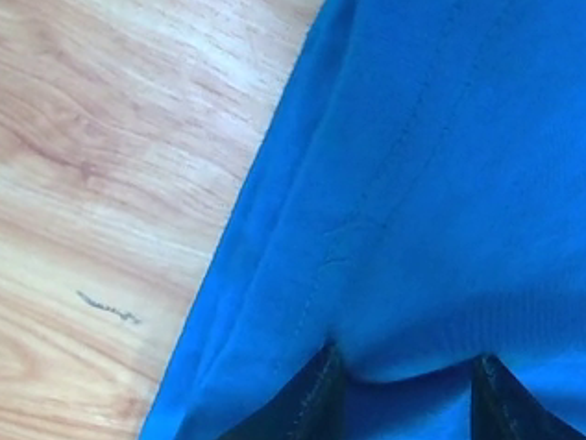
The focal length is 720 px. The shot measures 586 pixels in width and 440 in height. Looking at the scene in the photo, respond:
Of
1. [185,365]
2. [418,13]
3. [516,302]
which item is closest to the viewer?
[418,13]

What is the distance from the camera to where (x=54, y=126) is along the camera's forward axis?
138 mm

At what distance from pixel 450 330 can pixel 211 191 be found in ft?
0.176

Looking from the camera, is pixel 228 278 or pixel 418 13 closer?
pixel 418 13

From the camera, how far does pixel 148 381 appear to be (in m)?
0.164

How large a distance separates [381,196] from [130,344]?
0.215ft

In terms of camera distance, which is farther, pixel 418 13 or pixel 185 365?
pixel 185 365

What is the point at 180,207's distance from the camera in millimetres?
141

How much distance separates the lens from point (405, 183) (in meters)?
0.129

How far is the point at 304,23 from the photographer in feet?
0.398

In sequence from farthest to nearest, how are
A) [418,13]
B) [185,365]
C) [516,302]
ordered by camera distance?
[185,365] → [516,302] → [418,13]

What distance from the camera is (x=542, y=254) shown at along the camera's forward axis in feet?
0.429

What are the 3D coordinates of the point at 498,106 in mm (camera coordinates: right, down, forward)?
(35, -19, 121)

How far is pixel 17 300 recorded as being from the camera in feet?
0.519

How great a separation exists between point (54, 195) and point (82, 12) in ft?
0.118

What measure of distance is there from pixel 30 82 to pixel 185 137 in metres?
0.028

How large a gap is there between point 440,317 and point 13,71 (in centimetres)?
8.8

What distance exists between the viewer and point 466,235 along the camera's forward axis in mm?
132

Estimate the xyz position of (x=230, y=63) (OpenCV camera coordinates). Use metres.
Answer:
(-0.010, -0.026, 0.127)

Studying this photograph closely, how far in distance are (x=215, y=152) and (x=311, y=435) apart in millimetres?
58

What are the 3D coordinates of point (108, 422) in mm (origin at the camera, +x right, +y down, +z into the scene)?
(-42, 47, 172)

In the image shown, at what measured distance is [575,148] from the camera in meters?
0.121
